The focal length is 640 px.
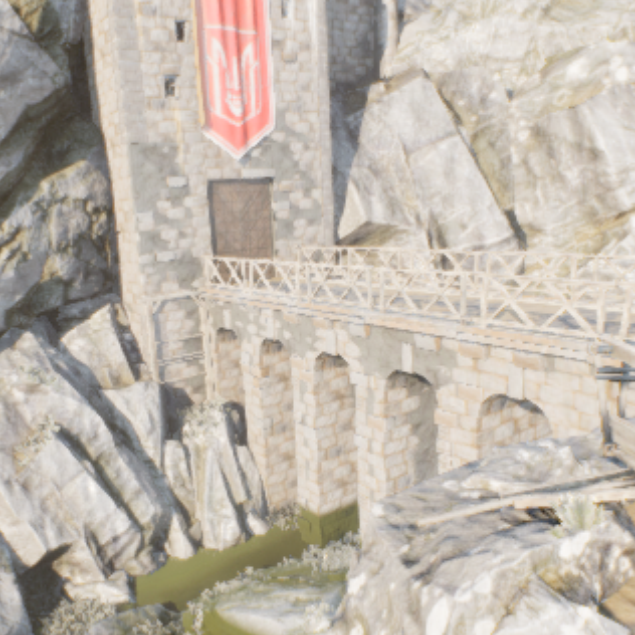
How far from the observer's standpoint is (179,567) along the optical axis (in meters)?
20.2

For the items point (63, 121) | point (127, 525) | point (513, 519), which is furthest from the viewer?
point (63, 121)

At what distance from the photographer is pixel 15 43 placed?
66.1ft

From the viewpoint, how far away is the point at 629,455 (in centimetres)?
602

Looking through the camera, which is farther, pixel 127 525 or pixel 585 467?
pixel 127 525

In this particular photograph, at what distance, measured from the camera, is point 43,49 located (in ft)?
69.3

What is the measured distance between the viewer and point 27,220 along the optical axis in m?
20.6

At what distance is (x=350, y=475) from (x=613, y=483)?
52.8 ft

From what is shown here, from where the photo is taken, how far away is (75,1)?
2206 cm

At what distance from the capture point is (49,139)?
879 inches

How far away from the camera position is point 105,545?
19340 millimetres

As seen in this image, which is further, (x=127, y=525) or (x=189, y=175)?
(x=189, y=175)

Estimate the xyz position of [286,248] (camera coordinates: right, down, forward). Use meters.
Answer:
(-1.41, -2.78, 26.68)

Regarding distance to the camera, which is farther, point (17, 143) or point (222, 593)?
point (17, 143)

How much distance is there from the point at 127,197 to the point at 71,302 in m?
4.31

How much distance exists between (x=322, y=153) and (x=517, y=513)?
23166mm

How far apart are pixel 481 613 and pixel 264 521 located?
19.3 metres

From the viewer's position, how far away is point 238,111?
2429 cm

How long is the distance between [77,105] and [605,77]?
22659mm

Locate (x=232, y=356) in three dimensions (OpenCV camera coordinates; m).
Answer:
(-3.44, 1.59, 24.89)

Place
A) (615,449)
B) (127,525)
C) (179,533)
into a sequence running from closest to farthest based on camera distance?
(615,449), (127,525), (179,533)

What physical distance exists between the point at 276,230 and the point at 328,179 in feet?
11.0

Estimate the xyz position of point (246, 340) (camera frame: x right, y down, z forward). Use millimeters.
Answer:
(-2608, 867, 22543)
